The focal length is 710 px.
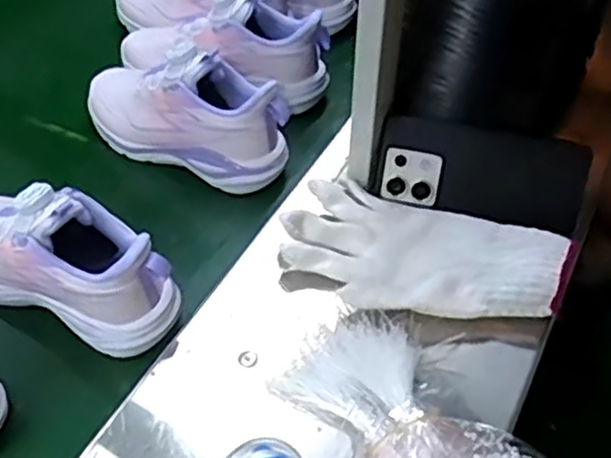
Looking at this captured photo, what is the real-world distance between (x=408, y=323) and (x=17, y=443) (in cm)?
28.9

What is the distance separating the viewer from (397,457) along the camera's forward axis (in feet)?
1.426

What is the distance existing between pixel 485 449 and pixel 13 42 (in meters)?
0.664

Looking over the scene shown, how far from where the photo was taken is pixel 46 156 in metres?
0.689

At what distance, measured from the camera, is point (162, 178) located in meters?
0.678

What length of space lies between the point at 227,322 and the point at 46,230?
0.146 metres

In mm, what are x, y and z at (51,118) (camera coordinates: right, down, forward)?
(-259, -113, 721)

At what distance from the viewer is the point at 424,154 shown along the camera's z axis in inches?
23.15

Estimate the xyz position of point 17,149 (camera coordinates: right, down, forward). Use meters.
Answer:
(-0.285, -0.078, 0.699)

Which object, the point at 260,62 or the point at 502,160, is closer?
the point at 502,160

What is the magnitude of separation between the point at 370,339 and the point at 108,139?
0.348m

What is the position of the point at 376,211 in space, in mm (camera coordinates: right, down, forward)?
(58, -15, 588)

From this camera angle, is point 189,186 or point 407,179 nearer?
point 407,179

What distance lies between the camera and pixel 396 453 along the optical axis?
1.432ft

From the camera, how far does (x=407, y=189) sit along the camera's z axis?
59.9 centimetres

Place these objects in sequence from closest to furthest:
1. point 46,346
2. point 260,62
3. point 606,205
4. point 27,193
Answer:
1. point 27,193
2. point 46,346
3. point 260,62
4. point 606,205

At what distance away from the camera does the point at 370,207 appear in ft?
1.941

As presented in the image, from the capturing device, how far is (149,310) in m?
0.522

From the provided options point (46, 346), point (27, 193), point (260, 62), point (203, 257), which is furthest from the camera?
point (260, 62)

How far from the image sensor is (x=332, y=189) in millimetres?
590

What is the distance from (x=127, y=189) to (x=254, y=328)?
0.204 m

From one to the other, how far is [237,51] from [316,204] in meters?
0.206

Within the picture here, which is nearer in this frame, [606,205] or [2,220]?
[2,220]
